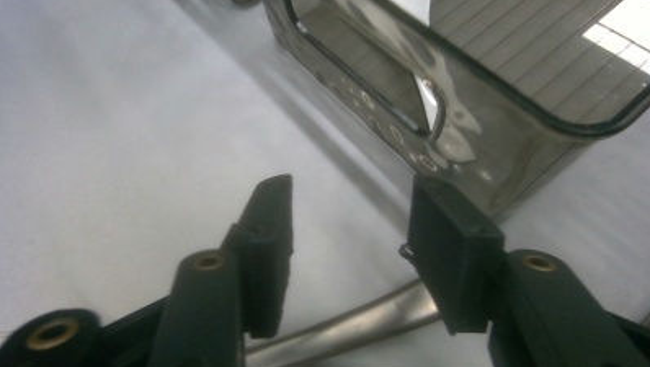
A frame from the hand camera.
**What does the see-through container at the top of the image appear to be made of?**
The container appears to be made of tinted transparent plastic.

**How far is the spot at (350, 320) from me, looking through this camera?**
13.3 cm

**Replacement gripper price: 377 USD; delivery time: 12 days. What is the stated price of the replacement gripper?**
377 USD

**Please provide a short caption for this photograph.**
Robot gripper near a transparent container

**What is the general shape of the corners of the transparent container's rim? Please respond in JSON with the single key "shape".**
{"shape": "rounded"}

